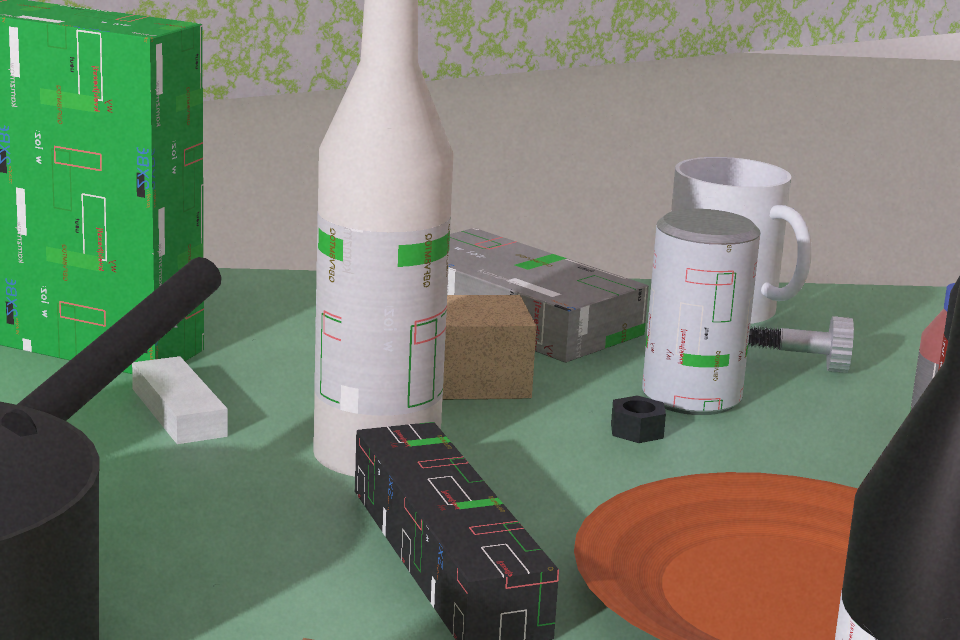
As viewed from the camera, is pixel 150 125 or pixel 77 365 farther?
pixel 150 125

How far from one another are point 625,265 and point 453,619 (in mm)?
2551

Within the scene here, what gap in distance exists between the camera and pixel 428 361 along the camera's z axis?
99.2 centimetres

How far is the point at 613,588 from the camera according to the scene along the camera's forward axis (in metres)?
0.859

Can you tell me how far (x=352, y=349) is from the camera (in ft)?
3.207

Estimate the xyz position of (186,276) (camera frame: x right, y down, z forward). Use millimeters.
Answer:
(-162, -24, 952)

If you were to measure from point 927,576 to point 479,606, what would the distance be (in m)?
0.316

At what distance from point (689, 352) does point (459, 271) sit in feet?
0.709

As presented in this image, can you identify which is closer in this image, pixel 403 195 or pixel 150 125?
pixel 403 195

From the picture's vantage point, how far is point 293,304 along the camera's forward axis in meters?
1.275

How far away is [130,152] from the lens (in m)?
1.080

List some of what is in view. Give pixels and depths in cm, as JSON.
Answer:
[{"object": "box", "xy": [488, 348], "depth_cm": 111.0}]

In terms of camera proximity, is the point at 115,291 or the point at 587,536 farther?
the point at 115,291

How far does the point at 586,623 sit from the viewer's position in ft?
2.815

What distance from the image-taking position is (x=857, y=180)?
4.051 meters

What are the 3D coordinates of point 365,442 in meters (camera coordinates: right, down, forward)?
(-0.063, 0.068, 0.955)

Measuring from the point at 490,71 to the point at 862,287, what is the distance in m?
3.649

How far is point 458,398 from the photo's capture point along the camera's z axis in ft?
3.670
